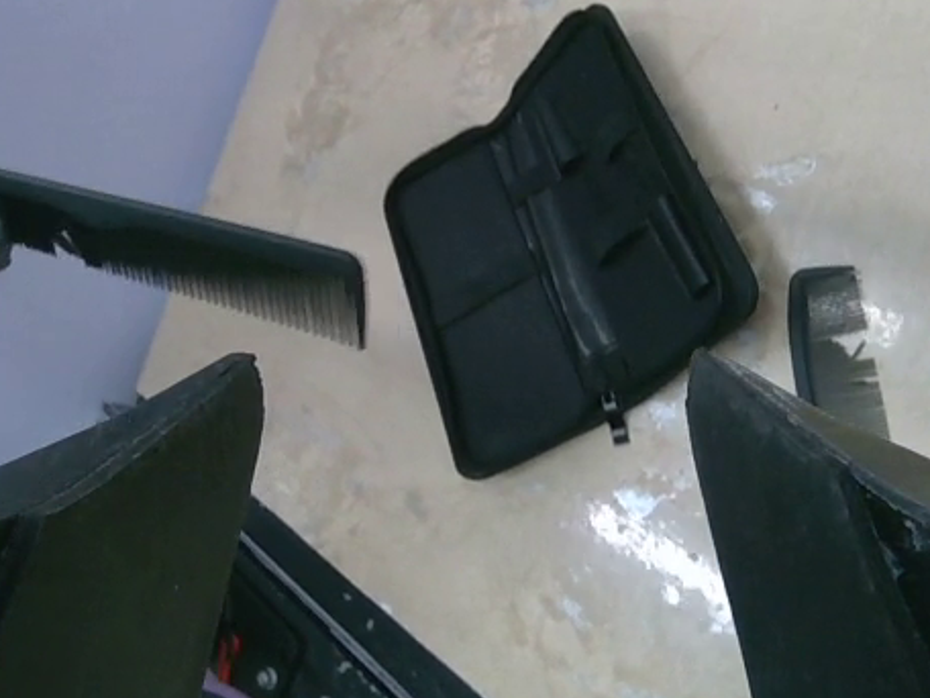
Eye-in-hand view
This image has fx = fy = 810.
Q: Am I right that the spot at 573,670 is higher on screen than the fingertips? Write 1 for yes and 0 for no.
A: 0
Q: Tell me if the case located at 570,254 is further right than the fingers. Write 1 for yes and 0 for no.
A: 1
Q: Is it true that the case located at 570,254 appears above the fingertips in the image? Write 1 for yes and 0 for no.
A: 1
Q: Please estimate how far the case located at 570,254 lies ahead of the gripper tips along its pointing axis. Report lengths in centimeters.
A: 23.0
